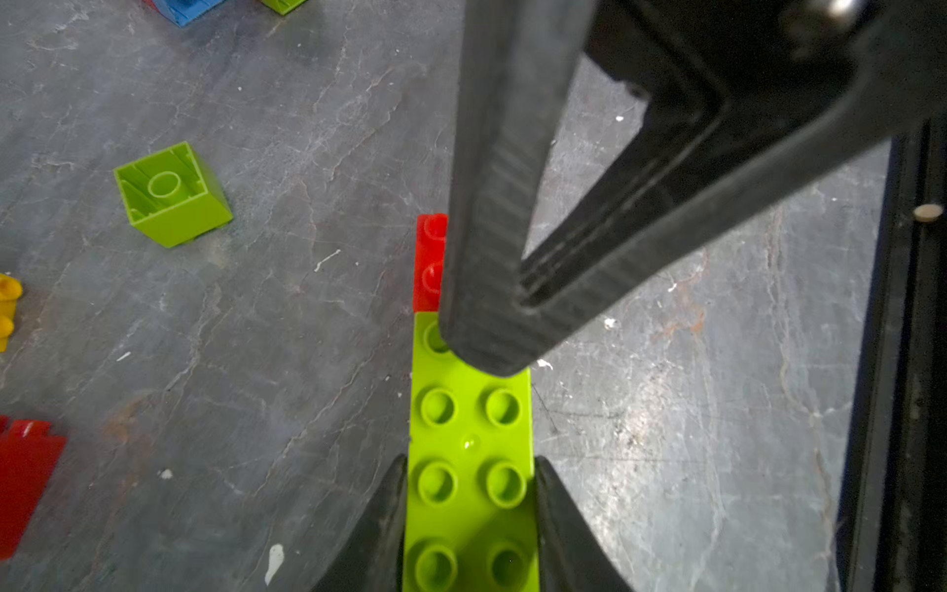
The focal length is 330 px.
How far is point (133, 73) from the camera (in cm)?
19.6
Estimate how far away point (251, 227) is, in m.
0.167
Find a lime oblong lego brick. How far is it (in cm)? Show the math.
Location: (471, 504)
Opposite edges: (409, 452), (532, 452)
Size in pixels = 532 - 409 = 123 px
Actual size ≈ 3.0 cm
Depth = focal length × actual size / size in pixels = 330 × 3.0 / 123 = 8.0 cm
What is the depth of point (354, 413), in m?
0.141
